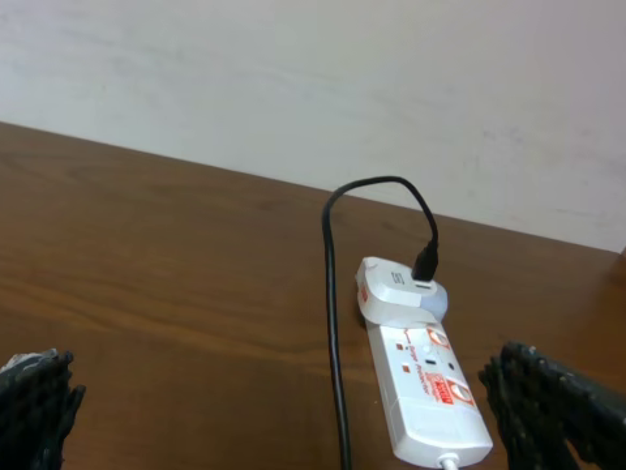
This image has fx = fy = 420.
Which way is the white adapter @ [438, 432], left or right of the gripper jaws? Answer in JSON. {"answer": "right"}
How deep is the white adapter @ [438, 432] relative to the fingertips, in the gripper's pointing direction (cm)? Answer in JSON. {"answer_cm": 11.8}
